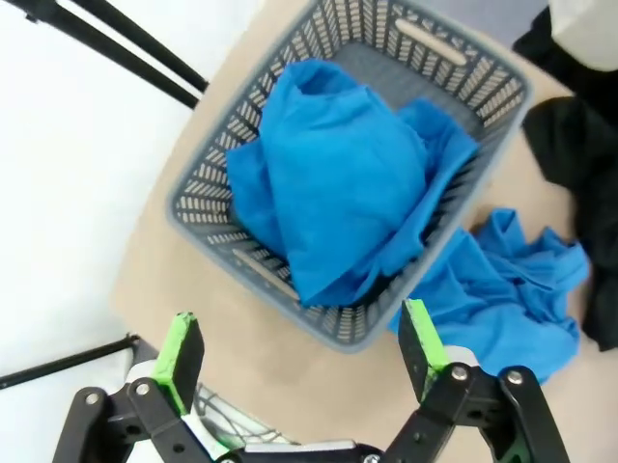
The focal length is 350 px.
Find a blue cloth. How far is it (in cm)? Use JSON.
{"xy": [340, 182], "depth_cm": 30.3}
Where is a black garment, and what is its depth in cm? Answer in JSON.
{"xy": [574, 144], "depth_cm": 32.9}
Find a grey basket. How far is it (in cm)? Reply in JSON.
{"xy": [481, 89], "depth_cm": 32.0}
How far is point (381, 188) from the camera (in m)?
0.305
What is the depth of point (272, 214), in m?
0.347
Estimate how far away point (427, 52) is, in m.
0.326
